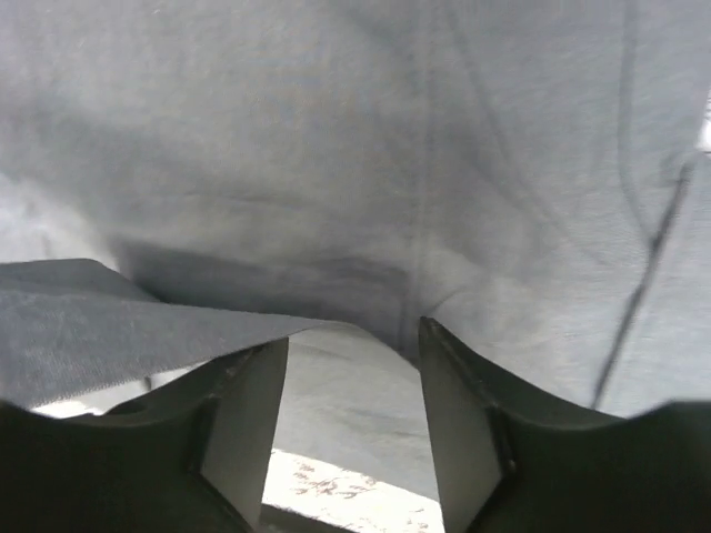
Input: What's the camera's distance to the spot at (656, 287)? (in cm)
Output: It's roughly 15.3 cm from the lens.
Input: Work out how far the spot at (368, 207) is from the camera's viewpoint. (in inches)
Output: Its depth is about 6.9 in.
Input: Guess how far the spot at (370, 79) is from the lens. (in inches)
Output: Depth: 5.9 in.
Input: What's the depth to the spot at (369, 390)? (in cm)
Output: Maybe 23.2 cm.
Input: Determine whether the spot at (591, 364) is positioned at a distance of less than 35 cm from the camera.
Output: yep
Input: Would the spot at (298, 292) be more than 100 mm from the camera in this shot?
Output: yep
